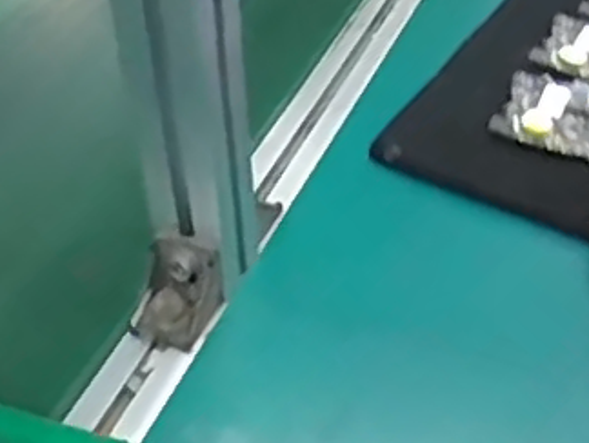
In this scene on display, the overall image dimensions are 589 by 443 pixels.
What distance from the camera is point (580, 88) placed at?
63.5cm

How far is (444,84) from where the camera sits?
2.113 feet

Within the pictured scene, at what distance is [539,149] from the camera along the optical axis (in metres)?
0.607

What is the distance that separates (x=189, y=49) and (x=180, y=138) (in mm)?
53

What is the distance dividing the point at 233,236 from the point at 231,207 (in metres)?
0.021

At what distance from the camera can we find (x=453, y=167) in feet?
1.994

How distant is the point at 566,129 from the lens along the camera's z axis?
61.6 centimetres

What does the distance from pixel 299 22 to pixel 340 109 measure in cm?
63.7

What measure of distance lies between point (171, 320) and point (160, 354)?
1.9cm

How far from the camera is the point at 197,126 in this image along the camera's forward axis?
487 millimetres

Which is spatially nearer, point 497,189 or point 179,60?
point 179,60

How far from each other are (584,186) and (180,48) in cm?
26.1

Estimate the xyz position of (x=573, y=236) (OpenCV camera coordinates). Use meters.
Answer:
(0.156, 0.008, 0.565)

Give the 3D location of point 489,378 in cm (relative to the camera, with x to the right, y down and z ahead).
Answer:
(10.0, 8.1, 51.5)

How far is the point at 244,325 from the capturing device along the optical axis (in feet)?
1.868

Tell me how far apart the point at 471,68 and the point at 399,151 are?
8.8cm

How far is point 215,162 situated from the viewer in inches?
19.79

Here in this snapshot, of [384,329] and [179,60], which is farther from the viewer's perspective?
[384,329]

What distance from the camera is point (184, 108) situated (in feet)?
1.570

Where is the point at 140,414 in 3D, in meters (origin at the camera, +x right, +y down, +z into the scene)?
(-0.077, 0.097, 0.514)
